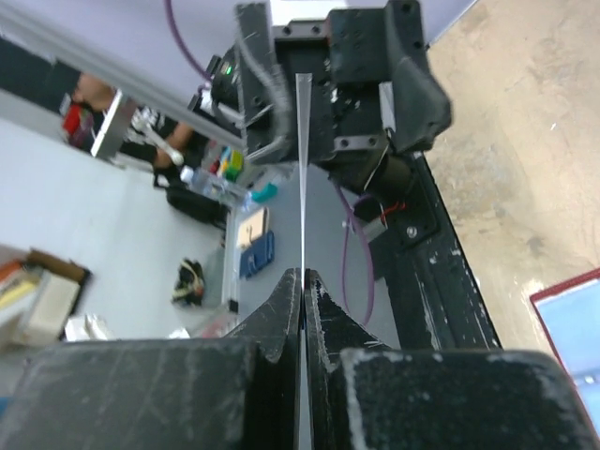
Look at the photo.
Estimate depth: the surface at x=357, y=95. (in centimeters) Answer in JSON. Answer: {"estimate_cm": 25.7}
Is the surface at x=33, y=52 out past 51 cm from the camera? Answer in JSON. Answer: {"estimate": true}
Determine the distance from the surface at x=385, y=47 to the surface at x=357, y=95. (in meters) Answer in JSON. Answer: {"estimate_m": 0.035}
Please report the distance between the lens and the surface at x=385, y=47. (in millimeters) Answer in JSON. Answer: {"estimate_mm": 245}
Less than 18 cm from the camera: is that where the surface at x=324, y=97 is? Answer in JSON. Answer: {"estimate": false}
